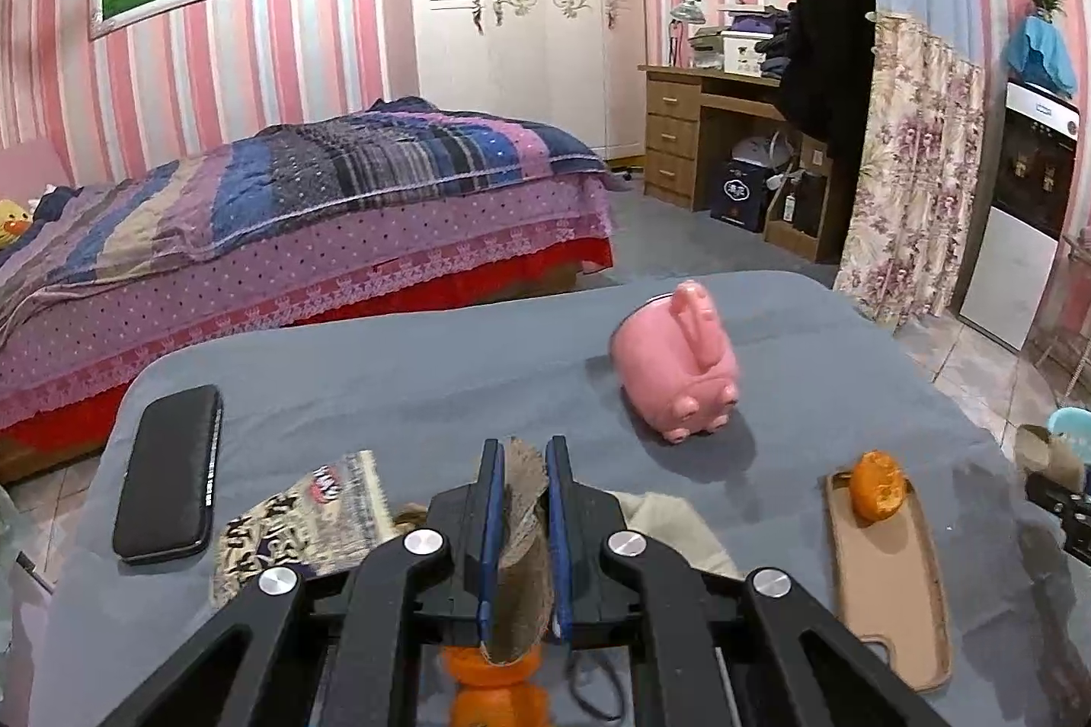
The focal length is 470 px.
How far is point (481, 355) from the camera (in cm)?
36.4
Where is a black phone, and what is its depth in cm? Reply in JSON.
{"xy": [167, 471], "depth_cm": 24.5}
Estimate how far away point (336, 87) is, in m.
2.43
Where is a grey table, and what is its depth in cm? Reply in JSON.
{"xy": [410, 387], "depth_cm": 33.6}
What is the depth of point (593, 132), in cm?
276.2
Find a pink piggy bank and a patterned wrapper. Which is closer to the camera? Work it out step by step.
Pink piggy bank: pixel (680, 372), depth ≈ 26.2 cm
Patterned wrapper: pixel (303, 524), depth ≈ 20.0 cm
Depths: 20.0 < 26.2
Closer to the camera: patterned wrapper
